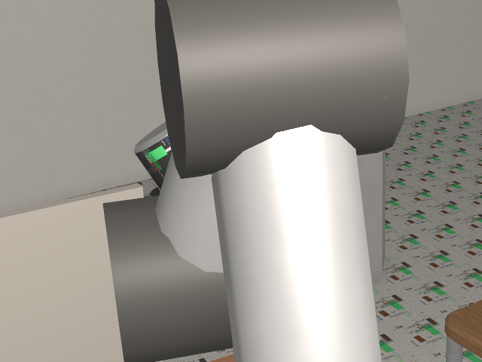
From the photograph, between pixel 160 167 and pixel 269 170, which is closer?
pixel 269 170

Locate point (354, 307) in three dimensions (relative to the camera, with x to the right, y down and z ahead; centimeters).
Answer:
(5.2, 5.8, 34.3)

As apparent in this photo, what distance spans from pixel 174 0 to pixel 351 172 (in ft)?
0.370

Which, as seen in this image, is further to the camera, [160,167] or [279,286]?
[160,167]

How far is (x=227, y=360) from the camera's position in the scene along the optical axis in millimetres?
951

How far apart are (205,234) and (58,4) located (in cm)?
281.1

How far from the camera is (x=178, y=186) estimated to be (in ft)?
1.245

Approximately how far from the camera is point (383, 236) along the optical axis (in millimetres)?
2447

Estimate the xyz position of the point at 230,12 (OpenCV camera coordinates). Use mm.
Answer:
(-4, -72, 321)

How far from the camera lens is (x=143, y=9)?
318.2 centimetres

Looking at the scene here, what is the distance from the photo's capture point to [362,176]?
2219 mm

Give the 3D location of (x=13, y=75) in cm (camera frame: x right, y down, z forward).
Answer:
(-91.3, -42.1, 298.5)

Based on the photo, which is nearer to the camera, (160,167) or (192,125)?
(192,125)

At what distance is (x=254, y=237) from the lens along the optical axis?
33.9 cm

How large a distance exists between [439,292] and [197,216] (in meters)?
2.031

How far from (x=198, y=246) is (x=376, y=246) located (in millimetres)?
2000

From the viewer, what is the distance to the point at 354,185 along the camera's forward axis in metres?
0.351

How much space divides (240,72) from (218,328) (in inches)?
6.00

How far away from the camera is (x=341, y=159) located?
342 mm

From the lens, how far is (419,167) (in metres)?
3.329

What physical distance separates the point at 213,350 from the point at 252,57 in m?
0.183
